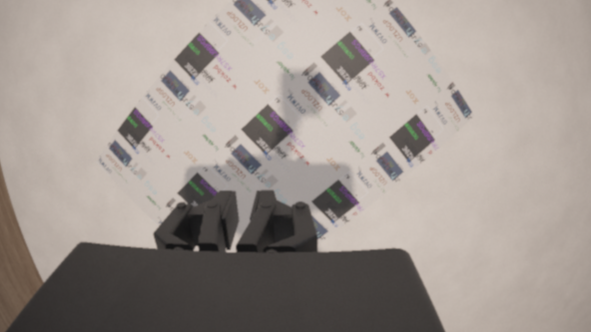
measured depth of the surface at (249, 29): 22.5 centimetres.
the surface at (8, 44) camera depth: 22.1 centimetres.
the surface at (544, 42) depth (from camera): 21.5 centimetres.
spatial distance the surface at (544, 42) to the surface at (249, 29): 28.1 centimetres.
